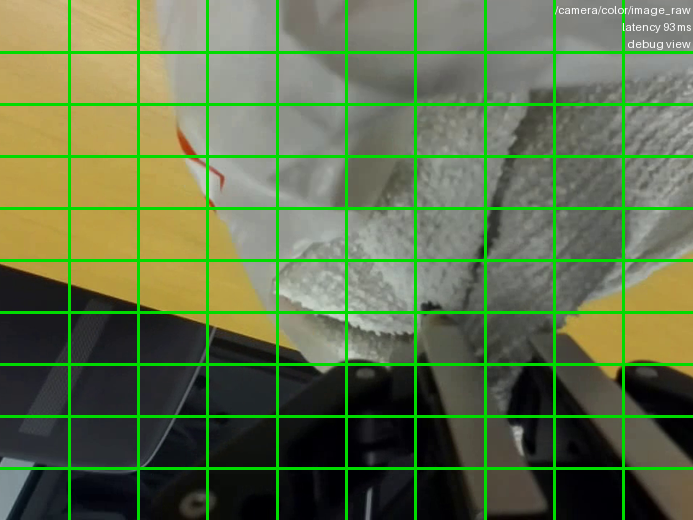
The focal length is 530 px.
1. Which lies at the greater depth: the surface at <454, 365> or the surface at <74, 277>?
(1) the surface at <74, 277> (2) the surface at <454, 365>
(1)
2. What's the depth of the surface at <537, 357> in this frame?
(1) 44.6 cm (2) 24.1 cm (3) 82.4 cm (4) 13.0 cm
(4)
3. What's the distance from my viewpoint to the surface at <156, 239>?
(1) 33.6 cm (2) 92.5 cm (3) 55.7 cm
(3)
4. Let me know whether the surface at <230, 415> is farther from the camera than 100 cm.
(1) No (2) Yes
(2)
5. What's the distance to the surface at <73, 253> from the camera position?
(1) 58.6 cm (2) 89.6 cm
(1)
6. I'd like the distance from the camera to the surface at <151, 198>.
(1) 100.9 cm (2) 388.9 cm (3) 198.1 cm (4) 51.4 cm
(4)
